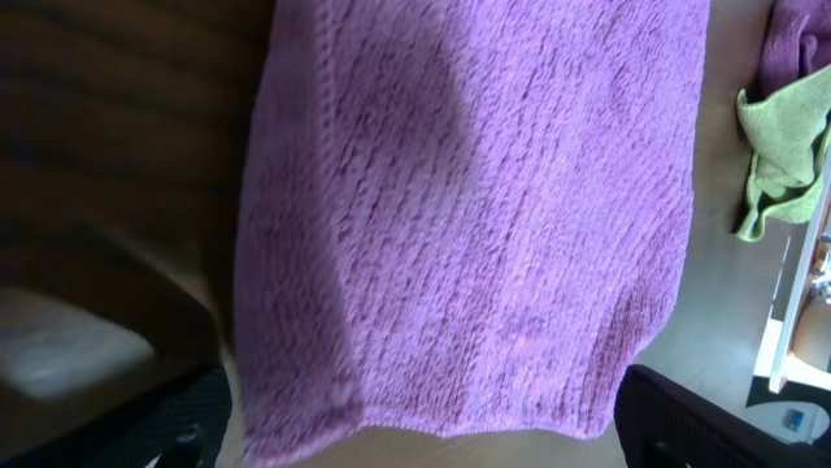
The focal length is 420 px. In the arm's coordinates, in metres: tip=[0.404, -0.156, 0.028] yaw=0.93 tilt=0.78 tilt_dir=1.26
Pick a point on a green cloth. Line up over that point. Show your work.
Green cloth: at (786, 125)
Spot straight below the gripper: (329, 331)
Gap right in the image: about 0.421 m
Gap up in the image: about 0.067 m
Image right, in the arm's axes = (cos(yaw), sin(yaw)) = (cos(0.93), sin(0.93)) = (0.598, 0.802)
Image up, in the arm's axes = (-sin(yaw), cos(yaw)) = (-0.802, 0.598)
Move = gap right * image right + gap up * image up = 0.421 * (0.598, 0.802) + 0.067 * (-0.802, 0.598) = (0.198, 0.378) m
Goal = tip + move = (0.404, -0.156) + (0.198, 0.378) = (0.602, 0.222) m
Length of the move = sqrt(0.198^2 + 0.378^2) = 0.427 m
Already lined up (within 0.02 m)? 0.427 >= 0.02, so no
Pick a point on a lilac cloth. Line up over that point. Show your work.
Lilac cloth: at (465, 212)
Spot straight below the gripper: (329, 331)
Gap right in the image: about 0.052 m
Gap up in the image: about 0.029 m
Image right, in the arm's axes = (cos(yaw), sin(yaw)) = (cos(0.93), sin(0.93)) = (0.598, 0.802)
Image up, in the arm's axes = (-sin(yaw), cos(yaw)) = (-0.802, 0.598)
Move = gap right * image right + gap up * image up = 0.052 * (0.598, 0.802) + 0.029 * (-0.802, 0.598) = (0.008, 0.059) m
Goal = tip + move = (0.404, -0.156) + (0.008, 0.059) = (0.412, -0.097) m
Length of the move = sqrt(0.008^2 + 0.059^2) = 0.060 m
Already lined up (within 0.02 m)? 0.060 >= 0.02, so no
